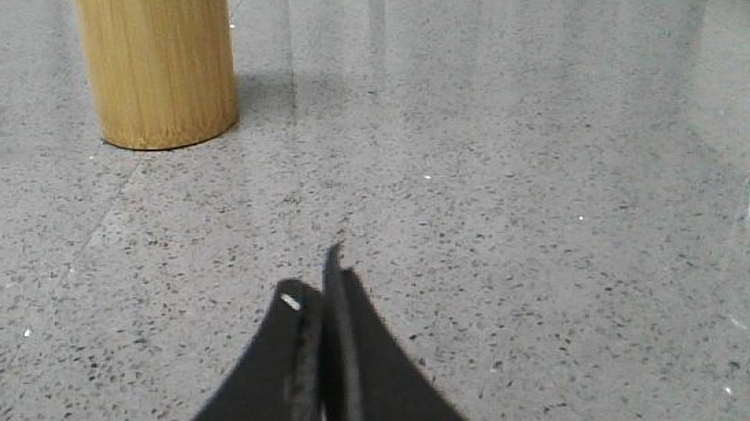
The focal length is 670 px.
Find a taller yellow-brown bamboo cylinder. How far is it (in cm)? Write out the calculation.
Pixel: (148, 13)
Endpoints: (78, 22), (226, 5)
Size in pixels = sqrt((226 - 78)^2 + (22 - 5)^2) = 149 px
Real size ≈ 7.6 cm
Distance from the camera = focal length * real size / size in pixels = 670 * 7.6 / 149 = 34.2 cm
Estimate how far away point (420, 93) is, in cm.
41.8
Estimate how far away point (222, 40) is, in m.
0.37
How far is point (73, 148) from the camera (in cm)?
37.6
